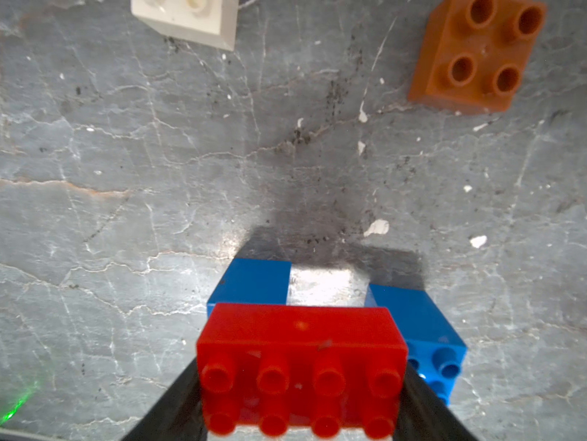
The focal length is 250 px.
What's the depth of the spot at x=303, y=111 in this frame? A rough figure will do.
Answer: 0.11 metres.
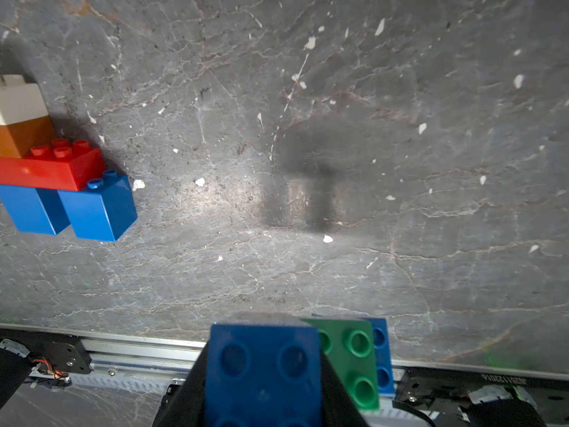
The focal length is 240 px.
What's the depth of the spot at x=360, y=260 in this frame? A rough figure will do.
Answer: 0.21 metres.
